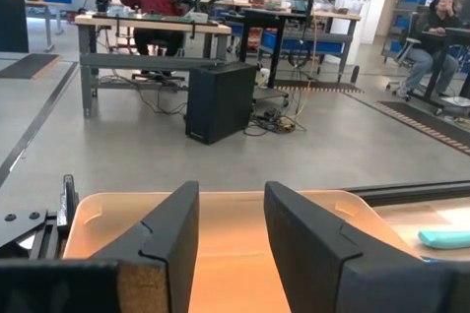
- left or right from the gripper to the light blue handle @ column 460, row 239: right
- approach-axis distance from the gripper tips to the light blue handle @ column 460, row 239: 18.9 cm
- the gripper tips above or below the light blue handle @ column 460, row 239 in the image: above
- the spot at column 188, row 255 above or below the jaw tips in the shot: below
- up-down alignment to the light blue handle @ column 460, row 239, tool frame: 16.5 cm down
